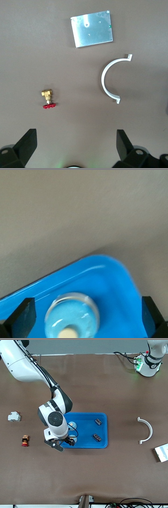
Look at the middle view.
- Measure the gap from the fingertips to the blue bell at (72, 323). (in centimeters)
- 5.1 centimeters
